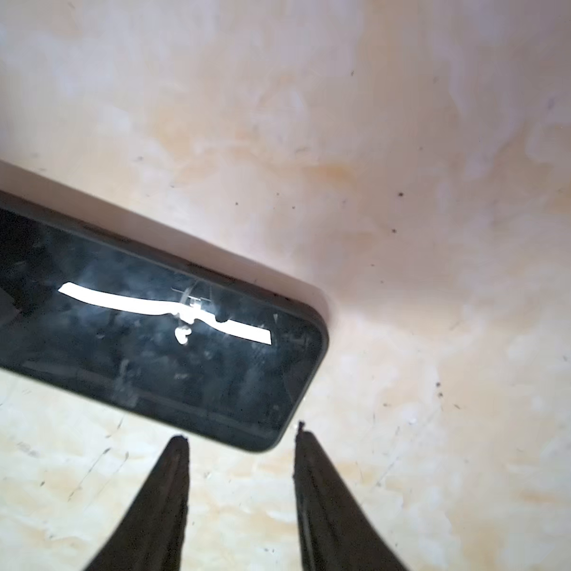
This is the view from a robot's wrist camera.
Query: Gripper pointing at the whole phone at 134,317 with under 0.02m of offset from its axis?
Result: No.
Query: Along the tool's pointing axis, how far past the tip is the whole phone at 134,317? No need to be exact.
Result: 5cm.
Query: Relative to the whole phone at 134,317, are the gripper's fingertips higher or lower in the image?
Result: Lower.
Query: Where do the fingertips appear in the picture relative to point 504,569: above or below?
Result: Above.
